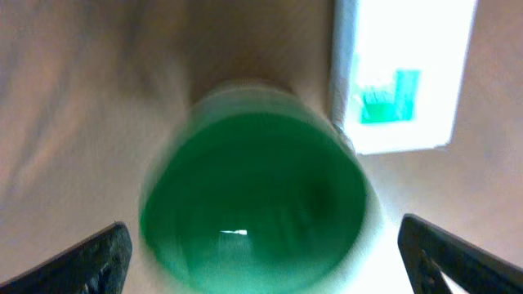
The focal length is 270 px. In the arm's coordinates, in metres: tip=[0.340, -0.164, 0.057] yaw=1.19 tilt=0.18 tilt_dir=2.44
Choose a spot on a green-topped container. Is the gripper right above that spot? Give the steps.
Green-topped container: at (254, 196)
Going straight down, the gripper lands at: (258, 243)
Gap right in the picture ≈ -0.002 m
Gap up in the picture ≈ 0.024 m
Picture right, in the arm's axes = (cos(yaw), sin(yaw)) = (cos(1.19), sin(1.19)) = (0.372, 0.928)
Picture up, in the arm's axes = (-sin(yaw), cos(yaw)) = (-0.928, 0.372)
Move = gap right × picture right + gap up × picture up = -0.002 × (0.372, 0.928) + 0.024 × (-0.928, 0.372) = (-0.023, 0.007) m
Target = tip + move = (0.340, -0.164) + (-0.023, 0.007) = (0.317, -0.157) m
Distance to move = √((-0.023)² + 0.007²) = 0.024 m
Lined up (within 0.02 m)? 0.024 ≥ 0.02, so no
